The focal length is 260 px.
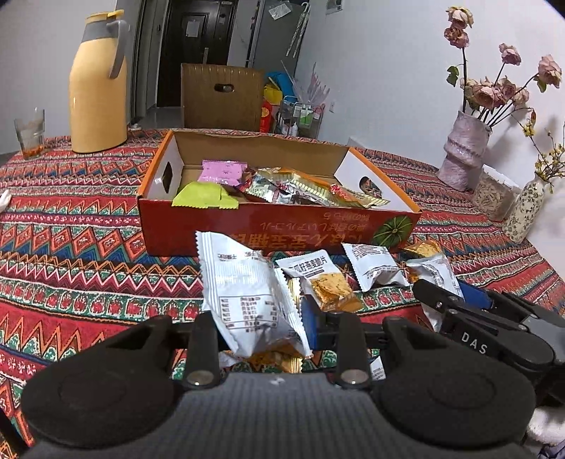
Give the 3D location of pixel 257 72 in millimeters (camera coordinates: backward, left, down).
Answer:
(-1064, 99, -766)

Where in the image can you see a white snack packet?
(243, 293)

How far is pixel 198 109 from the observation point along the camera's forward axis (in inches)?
39.76

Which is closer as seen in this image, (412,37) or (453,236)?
(453,236)

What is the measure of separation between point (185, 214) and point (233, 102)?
3.379 ft

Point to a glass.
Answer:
[29,132]

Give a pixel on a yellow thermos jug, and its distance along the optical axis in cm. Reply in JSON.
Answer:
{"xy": [98, 88], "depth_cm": 37.0}

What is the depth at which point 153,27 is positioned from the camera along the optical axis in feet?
8.809

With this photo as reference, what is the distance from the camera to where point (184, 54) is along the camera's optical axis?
3.551 metres

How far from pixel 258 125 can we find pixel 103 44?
907 millimetres

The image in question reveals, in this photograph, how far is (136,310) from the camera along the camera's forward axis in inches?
7.87

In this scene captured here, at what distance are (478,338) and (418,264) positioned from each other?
9.9 cm

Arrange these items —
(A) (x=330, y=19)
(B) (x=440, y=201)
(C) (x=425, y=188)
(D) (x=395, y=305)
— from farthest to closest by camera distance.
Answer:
(A) (x=330, y=19), (C) (x=425, y=188), (B) (x=440, y=201), (D) (x=395, y=305)

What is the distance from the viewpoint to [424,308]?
200mm

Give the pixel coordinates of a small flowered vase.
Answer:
(523, 208)

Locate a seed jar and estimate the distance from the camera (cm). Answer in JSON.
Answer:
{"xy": [494, 198], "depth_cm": 53.2}

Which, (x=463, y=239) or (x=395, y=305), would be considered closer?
(x=395, y=305)

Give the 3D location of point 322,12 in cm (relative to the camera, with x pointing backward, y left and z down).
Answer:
(-184.2, -43.0, -215.8)

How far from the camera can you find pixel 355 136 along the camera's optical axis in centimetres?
153.4

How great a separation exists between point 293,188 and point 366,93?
1.415 metres

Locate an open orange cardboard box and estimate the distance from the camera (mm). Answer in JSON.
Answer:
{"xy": [283, 226], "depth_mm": 264}

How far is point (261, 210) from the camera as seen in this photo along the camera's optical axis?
0.801 feet

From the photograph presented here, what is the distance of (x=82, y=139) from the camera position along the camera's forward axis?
0.416 meters
